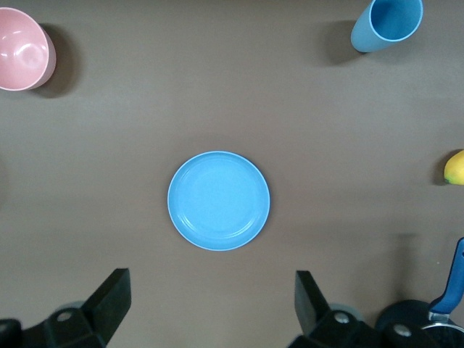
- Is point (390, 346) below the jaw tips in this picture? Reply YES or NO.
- YES.
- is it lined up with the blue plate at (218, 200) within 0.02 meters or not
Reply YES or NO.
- NO.
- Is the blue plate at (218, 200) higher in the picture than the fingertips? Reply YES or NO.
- YES.
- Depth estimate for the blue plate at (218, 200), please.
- 0.566 meters.
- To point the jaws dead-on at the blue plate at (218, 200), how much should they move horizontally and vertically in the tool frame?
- Left: 0.016 meters, then down: 0.038 meters.
